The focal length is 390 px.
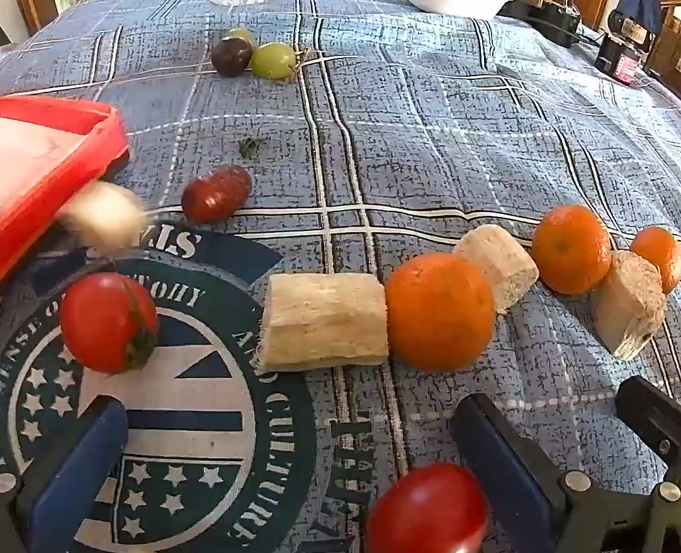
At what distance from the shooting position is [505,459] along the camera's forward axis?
0.263ft

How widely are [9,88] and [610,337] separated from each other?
1.353ft

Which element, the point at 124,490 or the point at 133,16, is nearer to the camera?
the point at 124,490

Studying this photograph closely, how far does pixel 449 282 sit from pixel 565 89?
11.77 inches

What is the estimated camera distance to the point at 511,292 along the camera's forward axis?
0.429 ft

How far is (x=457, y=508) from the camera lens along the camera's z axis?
76mm

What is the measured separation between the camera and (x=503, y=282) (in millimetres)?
124

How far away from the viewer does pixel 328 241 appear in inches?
5.80

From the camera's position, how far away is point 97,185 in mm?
121

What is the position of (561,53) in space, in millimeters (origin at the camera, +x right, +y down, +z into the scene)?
(284, -273, 365)

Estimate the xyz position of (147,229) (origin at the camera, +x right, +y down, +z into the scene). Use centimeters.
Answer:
(-7.6, -1.9, 14.0)

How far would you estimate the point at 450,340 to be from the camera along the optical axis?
10.4 centimetres

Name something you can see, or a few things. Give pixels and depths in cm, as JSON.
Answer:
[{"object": "blue plaid tablecloth", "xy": [467, 126], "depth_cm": 21.0}, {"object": "large orange tangerine", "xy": [438, 311], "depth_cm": 10.4}]

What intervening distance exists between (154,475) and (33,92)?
0.946ft

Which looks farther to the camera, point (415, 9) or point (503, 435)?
point (415, 9)

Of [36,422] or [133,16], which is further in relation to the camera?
[133,16]

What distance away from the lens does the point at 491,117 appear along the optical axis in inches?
8.49

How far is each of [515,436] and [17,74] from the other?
38.6 cm
